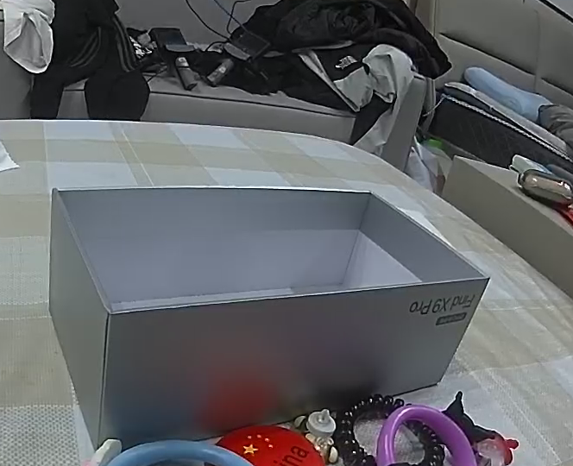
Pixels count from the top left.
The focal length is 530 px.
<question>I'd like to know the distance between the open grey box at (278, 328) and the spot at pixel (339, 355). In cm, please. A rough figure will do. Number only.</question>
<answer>4</answer>
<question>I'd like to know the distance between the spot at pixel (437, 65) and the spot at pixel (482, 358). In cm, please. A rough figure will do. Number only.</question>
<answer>160</answer>
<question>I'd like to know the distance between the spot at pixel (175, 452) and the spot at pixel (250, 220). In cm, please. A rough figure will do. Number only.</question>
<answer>13</answer>
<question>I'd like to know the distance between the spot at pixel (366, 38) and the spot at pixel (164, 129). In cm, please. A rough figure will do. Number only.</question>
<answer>115</answer>
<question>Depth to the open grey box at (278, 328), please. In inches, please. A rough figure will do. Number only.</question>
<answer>7</answer>
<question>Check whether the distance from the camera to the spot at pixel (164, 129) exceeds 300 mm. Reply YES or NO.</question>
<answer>YES</answer>
